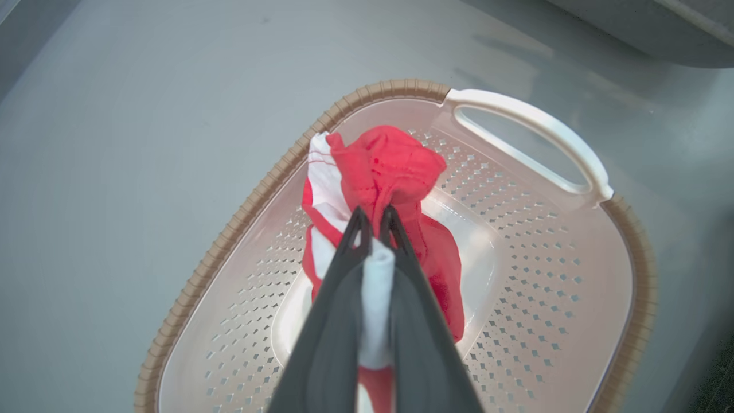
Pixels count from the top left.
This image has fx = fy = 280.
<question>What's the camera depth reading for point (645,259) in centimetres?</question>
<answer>15.2</answer>
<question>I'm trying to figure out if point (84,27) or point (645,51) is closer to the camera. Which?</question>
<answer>point (645,51)</answer>
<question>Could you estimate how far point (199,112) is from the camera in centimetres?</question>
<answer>32.1</answer>
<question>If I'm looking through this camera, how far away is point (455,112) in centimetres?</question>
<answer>17.9</answer>
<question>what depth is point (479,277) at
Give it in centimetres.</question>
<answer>25.9</answer>
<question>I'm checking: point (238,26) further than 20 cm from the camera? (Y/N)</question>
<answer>Y</answer>
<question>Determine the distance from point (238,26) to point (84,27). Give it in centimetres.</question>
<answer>20.8</answer>
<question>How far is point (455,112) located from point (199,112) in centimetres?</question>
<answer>29.1</answer>
